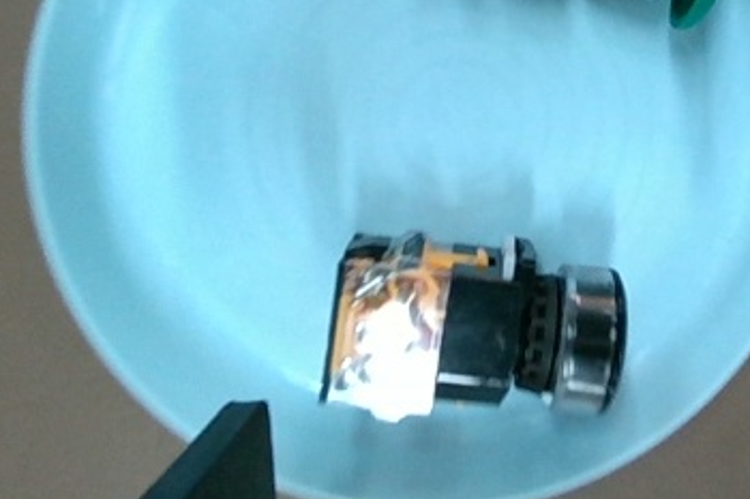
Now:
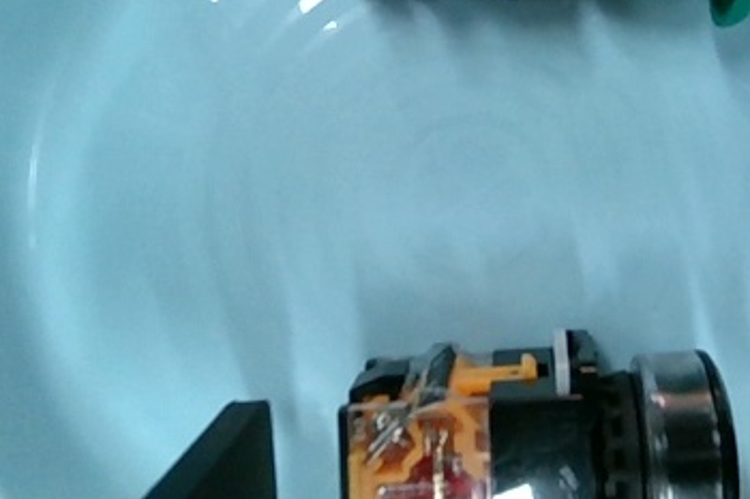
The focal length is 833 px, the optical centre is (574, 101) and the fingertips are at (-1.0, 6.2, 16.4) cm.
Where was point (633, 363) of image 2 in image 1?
[560, 269]
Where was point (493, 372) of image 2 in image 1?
[455, 256]
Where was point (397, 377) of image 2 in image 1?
[381, 247]
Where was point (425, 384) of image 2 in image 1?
[403, 255]
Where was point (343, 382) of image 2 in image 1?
[339, 245]
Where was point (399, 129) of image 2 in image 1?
[411, 60]
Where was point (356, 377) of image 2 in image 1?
[349, 243]
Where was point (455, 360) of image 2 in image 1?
[424, 244]
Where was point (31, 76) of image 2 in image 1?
out of view
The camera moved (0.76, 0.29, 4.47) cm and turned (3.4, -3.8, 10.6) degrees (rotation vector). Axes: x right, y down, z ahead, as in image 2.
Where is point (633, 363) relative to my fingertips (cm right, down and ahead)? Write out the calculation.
Same point in image 1: (560, 269)
Lens distortion: small
Without the rotation = (560, 269) rotated by (-3.4, 3.8, -10.6) degrees = (651, 316)
Shift in y = 316 - 363 = -47 px
Pixels from centre = 316 - 101 = 215 px
Depth = (focal length * move down - pixels from centre * move ahead) / shift = (833 * 0.29 - 215 * 4.47) / (-47) = (241.57 - 961.05) / (-47) = -719.48 / (-47) = 15.3 cm
Right of the camera = (x - centre x) * depth / focal length = (633 - 574) * 15.3 / 833 = 1.1 cm
Down from the camera = (y - centre y) * depth / focal length = (363 - 101) * 15.3 / 833 = 4.8 cm
Offset = (right, down, depth) - fingertips = (1.1, 4.8, 15.3) - (-1.0, 6.2, 16.4) = (2.1, -1.4, -1.1) cm
Between the fingers? maybe
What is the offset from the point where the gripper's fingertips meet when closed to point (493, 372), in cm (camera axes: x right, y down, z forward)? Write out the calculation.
Same point in image 1: (455, 256)
Lens distortion: small
Without the rotation = (455, 256) rotated by (-3.4, 3.8, -10.6) degrees = (545, 321)
Shift in x = 545 - 493 = 52 px
Pixels from centre = 545 - 574 = -29 px
Depth = (focal length * move right - pixels from centre * move ahead) / shift = (833 * 0.76 - (-29) * 4.47) / 52 = (633.08 - (-129.63)) / 52 = 762.71 / 52 = 14.7 cm
Right of the camera = (x - centre x) * depth / focal length = (493 - 574) * 14.7 / 833 = -1.4 cm
Down from the camera = (y - centre y) * depth / focal length = (372 - 101) * 14.7 / 833 = 4.8 cm
Offset = (right, down, depth) - fingertips = (-1.4, 4.8, 14.7) - (-1.0, 6.2, 16.4) = (-0.4, -1.4, -1.7) cm
Between the fingers? maybe
